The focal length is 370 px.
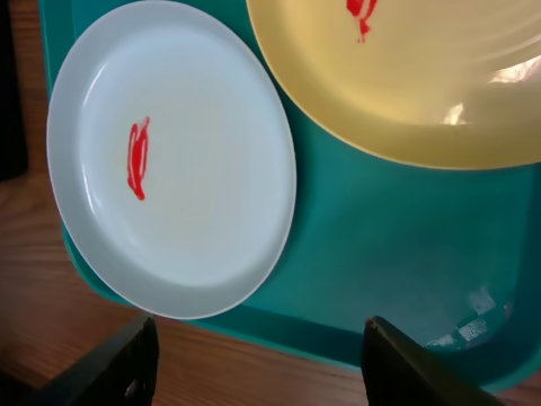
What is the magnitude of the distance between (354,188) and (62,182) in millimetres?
203

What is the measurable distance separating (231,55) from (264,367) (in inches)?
7.56

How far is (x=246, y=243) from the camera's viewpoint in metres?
0.22

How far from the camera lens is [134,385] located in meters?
0.08

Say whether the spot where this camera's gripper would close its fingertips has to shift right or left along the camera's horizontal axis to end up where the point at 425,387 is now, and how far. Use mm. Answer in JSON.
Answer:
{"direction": "right", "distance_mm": 29}

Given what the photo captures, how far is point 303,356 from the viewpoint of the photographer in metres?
0.23

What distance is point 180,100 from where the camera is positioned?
21.9cm

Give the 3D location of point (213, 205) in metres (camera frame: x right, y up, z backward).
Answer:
(-0.035, -0.002, -0.223)

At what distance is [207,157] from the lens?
21.8 cm

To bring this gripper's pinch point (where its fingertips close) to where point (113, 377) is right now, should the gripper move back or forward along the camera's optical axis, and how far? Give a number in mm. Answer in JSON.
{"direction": "back", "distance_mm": 27}

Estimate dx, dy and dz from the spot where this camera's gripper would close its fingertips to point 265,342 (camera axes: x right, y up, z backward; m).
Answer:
(0.000, -0.047, -0.118)

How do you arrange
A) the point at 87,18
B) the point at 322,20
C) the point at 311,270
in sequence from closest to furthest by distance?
1. the point at 322,20
2. the point at 311,270
3. the point at 87,18

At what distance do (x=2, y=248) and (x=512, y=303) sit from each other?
40.8 centimetres

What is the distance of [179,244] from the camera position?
0.24m

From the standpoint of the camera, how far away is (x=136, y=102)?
23.2 centimetres

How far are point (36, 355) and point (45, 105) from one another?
246mm

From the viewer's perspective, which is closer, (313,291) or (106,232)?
(313,291)

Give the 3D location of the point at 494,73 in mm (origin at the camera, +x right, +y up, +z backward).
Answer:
(91, 53, -151)

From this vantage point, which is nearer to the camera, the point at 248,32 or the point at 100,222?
the point at 248,32

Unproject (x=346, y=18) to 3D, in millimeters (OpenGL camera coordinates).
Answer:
(35, 86, -170)

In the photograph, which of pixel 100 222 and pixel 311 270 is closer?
pixel 311 270

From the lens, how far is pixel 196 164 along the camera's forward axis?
0.22m

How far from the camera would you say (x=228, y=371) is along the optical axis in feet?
0.83

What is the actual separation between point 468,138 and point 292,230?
0.10 metres

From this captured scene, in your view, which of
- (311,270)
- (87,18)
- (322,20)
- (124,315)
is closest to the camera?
(322,20)

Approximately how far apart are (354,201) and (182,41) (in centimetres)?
13.3

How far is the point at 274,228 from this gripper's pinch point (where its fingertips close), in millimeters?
113
